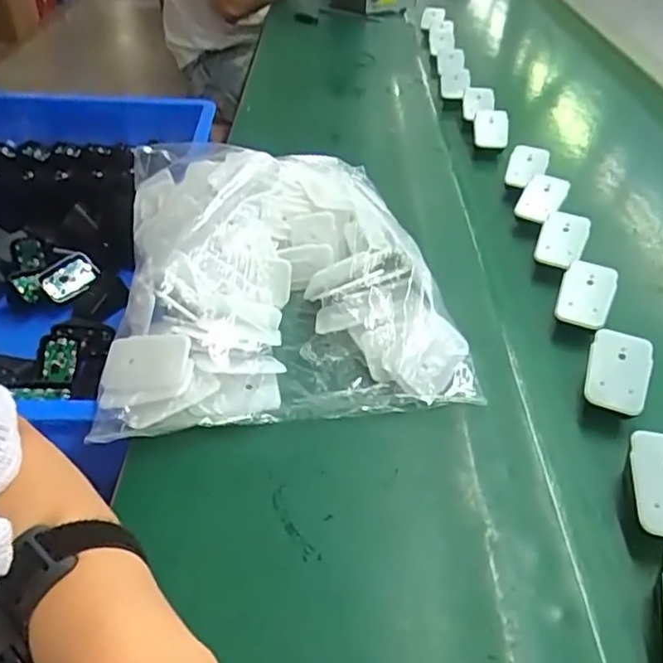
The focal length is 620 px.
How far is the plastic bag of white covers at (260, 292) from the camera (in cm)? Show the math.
Edges: (96, 405), (484, 403)
True size ≈ 35.6 cm
Apparent size = √((484 − 96)² + (405 − 403)²) = 388 px
Depth = focal length × true size / apparent size = 620 × 35.6 / 388 = 56.9 cm
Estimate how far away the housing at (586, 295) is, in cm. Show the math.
Edges: (595, 264), (578, 326)
True size ≈ 5.7 cm
Apparent size = √((595 − 578)² + (326 − 264)²) = 64 px
Depth = focal length × true size / apparent size = 620 × 5.7 / 64 = 55.2 cm
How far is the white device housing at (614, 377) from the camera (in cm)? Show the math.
Edges: (628, 334), (611, 411)
True size ≈ 6.0 cm
Apparent size = √((628 − 611)² + (411 − 334)²) = 79 px
Depth = focal length × true size / apparent size = 620 × 6.0 / 79 = 47.1 cm
